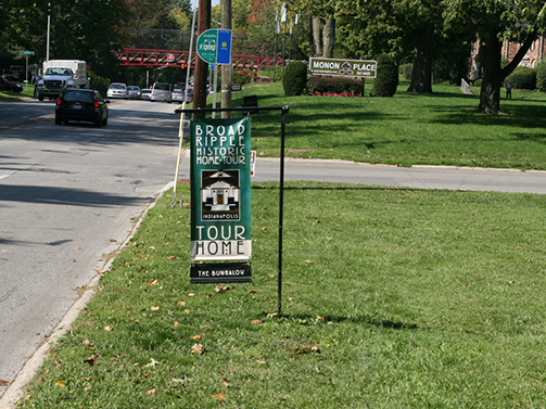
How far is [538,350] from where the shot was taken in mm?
6432

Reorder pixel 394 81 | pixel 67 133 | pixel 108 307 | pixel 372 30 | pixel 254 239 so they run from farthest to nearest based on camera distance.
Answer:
pixel 372 30
pixel 394 81
pixel 67 133
pixel 254 239
pixel 108 307

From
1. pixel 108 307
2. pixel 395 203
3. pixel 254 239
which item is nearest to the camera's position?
pixel 108 307

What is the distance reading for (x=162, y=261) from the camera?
9191 millimetres

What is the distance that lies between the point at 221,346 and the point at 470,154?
21499 mm

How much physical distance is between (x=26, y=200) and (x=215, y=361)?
8890 mm

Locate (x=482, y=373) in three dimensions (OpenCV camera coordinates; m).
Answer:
(1.39, 1.13, 5.83)

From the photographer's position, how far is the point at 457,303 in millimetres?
7855

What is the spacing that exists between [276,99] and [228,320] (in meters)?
40.3

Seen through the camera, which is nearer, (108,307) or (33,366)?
(33,366)

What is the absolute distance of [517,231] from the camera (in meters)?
12.4

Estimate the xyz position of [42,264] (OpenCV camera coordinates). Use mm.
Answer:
(-2559, 666, 9406)

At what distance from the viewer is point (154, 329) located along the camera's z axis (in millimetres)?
6646

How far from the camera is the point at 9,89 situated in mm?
68217

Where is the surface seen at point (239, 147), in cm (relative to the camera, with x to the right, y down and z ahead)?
(-26, -45, 662)

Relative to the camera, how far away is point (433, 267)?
31.1 feet

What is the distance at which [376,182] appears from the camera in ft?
62.7

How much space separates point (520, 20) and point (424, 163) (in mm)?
7613

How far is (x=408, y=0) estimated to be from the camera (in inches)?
1205

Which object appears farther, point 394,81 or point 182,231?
point 394,81

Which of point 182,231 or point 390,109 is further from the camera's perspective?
point 390,109

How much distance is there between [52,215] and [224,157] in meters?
6.74

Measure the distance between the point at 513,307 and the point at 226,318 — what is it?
2.63 meters
